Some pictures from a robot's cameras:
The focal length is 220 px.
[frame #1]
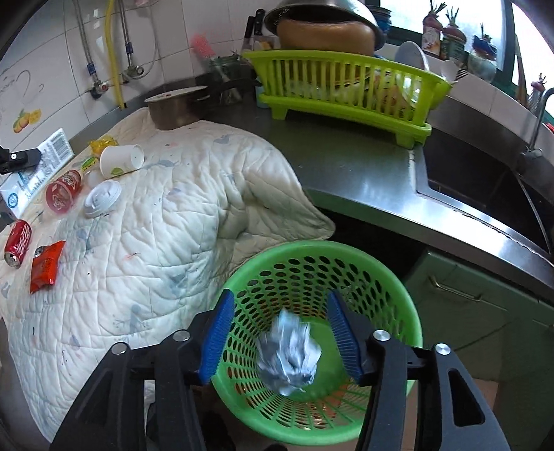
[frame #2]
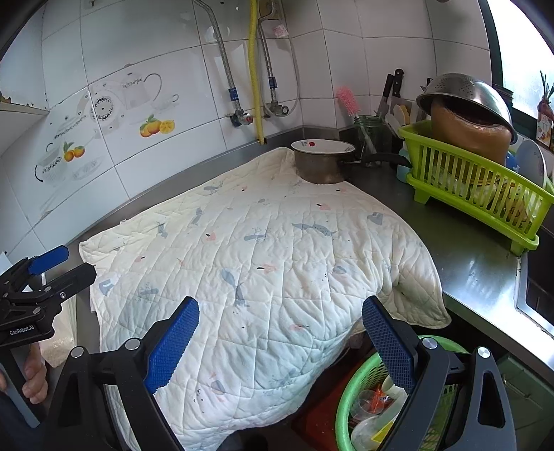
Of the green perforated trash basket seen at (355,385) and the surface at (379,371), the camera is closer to the green perforated trash basket seen at (355,385).
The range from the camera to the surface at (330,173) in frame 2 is 57.6 cm.
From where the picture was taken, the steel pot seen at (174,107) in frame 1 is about 46.4 cm away.
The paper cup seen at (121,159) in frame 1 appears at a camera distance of 34.2 cm.
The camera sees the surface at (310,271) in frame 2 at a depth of 35.8 cm.
